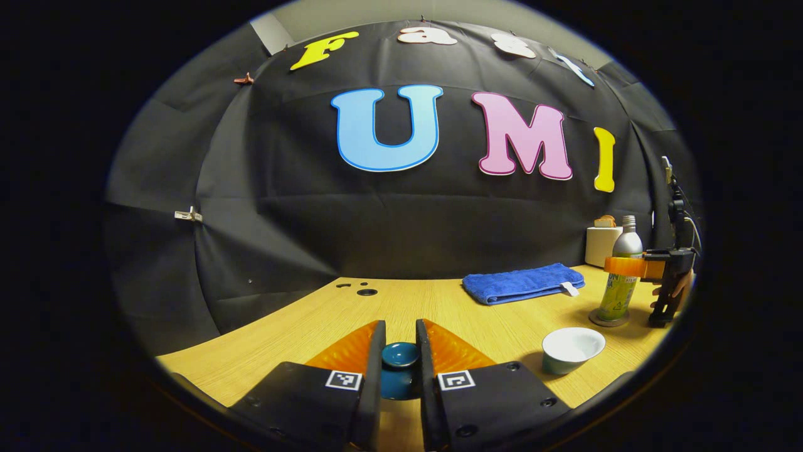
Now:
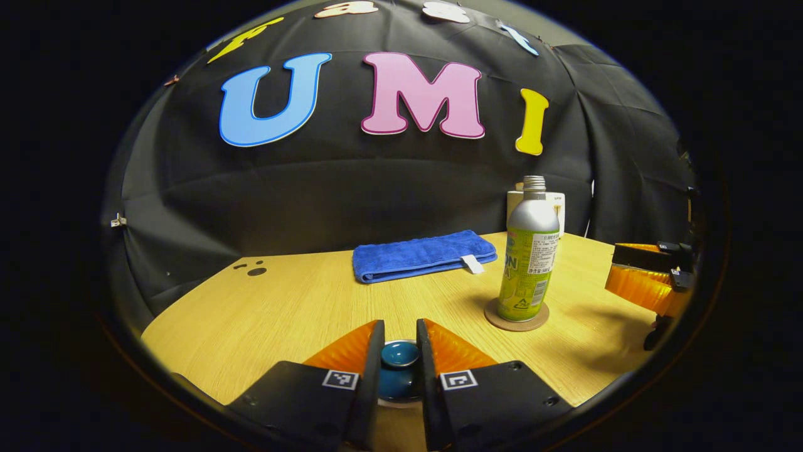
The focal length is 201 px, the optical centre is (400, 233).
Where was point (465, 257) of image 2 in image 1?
[564, 284]
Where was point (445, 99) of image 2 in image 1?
[541, 143]
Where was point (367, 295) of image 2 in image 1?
[495, 314]
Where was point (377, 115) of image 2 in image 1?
[491, 157]
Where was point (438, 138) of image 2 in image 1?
[538, 179]
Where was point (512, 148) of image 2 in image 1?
[592, 186]
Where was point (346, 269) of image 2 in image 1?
[461, 294]
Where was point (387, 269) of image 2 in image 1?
[506, 292]
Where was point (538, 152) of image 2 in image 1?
[611, 189]
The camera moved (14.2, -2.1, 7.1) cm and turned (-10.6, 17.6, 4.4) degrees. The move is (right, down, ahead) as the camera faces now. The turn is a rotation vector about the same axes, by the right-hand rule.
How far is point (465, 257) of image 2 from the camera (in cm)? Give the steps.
Same point in image 1: (564, 284)
Lens distortion: too large to triangulate
Depth by eye ≈ 41.3 cm
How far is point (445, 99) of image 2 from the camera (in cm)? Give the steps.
Same point in image 1: (541, 143)
Lens distortion: too large to triangulate
Depth by eye ≈ 43.1 cm
